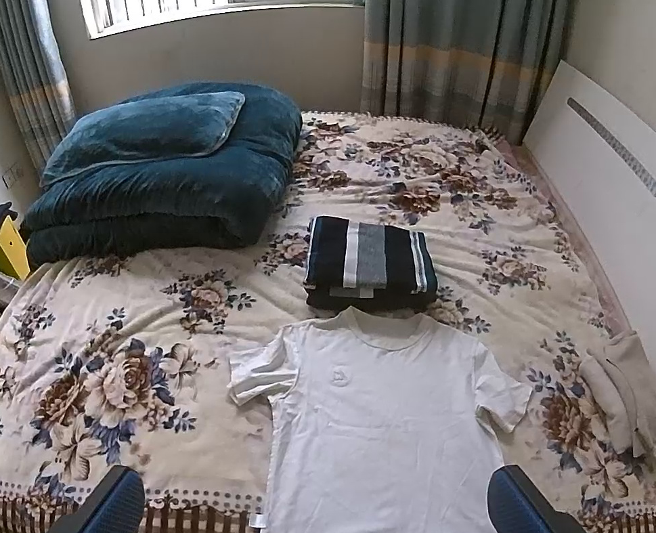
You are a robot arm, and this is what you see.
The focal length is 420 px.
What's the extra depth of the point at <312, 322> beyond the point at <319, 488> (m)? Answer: Looks like 0.270 m.
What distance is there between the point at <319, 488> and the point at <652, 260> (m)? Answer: I'd say 1.195 m.
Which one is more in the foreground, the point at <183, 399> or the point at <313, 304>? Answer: The nearer one is the point at <183, 399>.
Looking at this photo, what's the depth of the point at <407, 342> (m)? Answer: 0.912 m.
